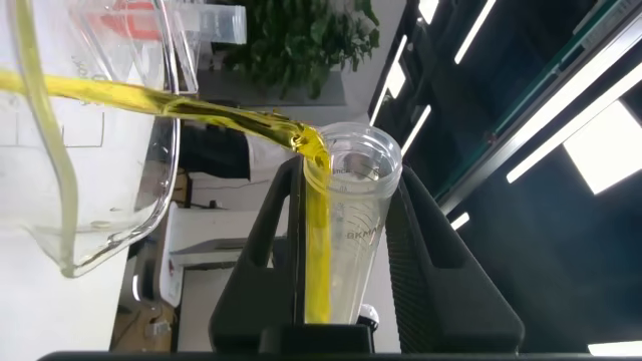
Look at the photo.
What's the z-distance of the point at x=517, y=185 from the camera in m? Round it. 3.5
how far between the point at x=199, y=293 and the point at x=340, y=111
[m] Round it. 2.3
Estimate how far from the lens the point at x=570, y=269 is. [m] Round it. 3.1
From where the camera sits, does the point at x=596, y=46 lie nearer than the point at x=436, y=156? yes
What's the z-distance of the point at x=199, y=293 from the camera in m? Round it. 3.0
